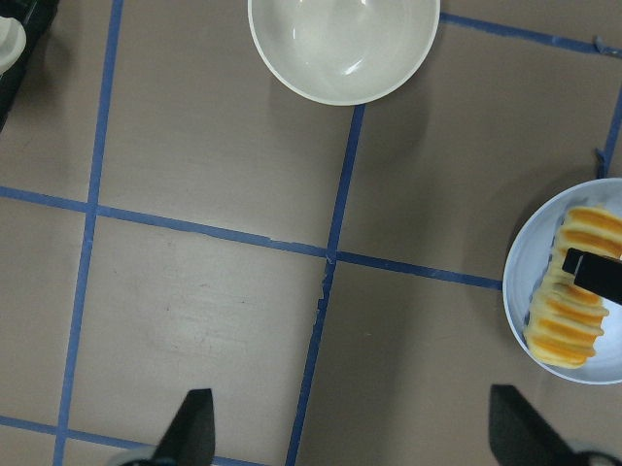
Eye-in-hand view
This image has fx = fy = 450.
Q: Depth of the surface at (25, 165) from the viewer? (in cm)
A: around 44.1 cm
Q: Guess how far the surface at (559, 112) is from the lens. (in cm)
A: around 43.3 cm
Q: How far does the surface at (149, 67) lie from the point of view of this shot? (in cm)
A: around 42.9 cm
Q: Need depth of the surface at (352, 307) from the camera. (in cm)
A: around 45.8 cm
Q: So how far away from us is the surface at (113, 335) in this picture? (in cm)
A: around 46.3 cm
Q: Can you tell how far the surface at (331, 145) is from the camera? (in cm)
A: around 43.7 cm
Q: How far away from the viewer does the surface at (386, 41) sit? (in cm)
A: around 40.6 cm
